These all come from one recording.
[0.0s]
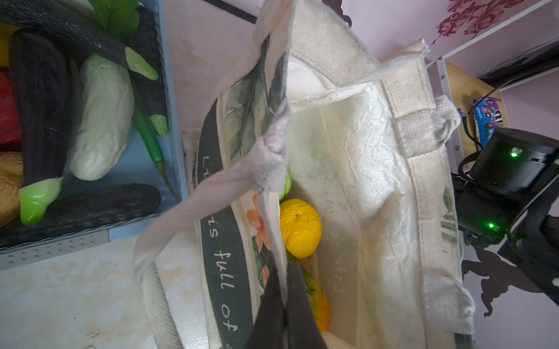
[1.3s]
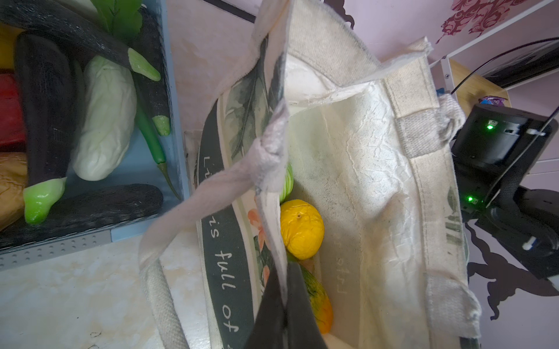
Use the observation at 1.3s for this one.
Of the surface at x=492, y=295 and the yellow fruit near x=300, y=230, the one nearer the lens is the yellow fruit near x=300, y=230.
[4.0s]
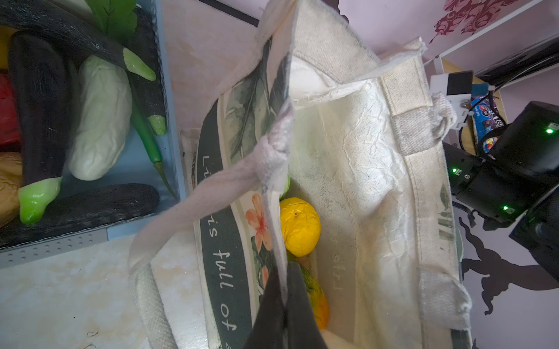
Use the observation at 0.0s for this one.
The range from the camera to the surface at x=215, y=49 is 33.2 cm.
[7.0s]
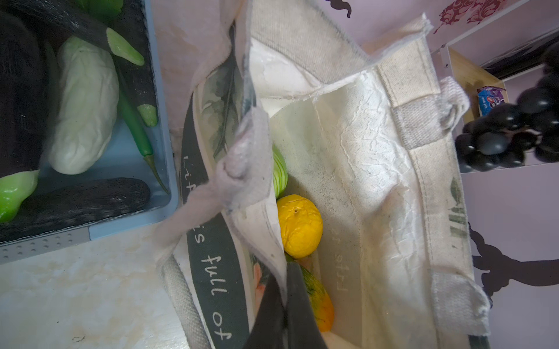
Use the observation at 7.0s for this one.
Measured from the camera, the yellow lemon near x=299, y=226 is 22.8 cm away.
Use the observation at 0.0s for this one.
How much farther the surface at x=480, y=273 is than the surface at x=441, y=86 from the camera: 21.4 cm.
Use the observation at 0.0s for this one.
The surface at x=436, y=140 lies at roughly 16.2 cm from the camera.
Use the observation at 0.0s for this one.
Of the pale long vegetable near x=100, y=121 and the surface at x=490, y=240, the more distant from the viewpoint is the surface at x=490, y=240.
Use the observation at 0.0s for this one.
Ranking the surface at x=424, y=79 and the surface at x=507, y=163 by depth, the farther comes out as the surface at x=507, y=163.
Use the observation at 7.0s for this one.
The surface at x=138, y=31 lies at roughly 23.2 cm from the camera.
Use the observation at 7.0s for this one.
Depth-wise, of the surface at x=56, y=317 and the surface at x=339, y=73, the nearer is the surface at x=339, y=73.
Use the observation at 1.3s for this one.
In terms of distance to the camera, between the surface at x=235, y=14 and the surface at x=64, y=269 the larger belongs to the surface at x=235, y=14.
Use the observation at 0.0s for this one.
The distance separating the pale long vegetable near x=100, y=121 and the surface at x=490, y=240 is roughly 47.2 cm.
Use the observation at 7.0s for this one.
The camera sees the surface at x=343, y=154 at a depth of 20.7 cm.
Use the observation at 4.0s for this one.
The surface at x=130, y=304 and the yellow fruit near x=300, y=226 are 21.8 cm apart.
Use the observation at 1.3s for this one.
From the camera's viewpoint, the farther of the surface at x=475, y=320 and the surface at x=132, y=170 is the surface at x=132, y=170.
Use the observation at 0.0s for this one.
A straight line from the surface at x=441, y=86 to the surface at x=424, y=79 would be 28.9 cm long.
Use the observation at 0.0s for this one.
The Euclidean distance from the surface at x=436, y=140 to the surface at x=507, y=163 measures 13.8 cm.
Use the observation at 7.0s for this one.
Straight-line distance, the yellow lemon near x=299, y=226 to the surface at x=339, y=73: 16.4 cm.
